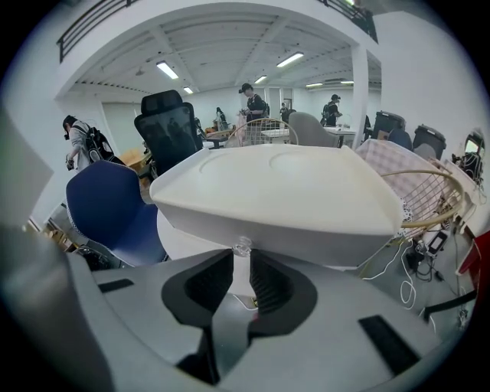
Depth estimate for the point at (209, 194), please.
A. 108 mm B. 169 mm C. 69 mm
A.
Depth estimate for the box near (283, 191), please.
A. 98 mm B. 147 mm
A.
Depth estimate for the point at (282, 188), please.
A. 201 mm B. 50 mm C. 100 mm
C.
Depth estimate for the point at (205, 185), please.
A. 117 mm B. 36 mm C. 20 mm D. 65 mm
A.
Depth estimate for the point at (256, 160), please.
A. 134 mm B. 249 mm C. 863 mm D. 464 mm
A.
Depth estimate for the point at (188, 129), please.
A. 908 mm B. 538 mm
A.
